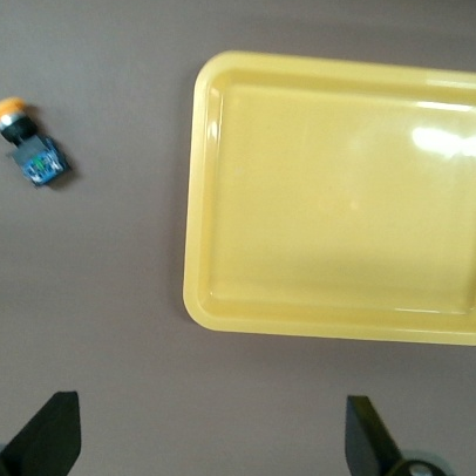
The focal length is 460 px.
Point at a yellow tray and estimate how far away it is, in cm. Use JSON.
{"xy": [362, 191], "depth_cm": 46.1}
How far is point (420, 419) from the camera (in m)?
0.503
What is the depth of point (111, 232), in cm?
46.1
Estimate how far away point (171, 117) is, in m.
0.445
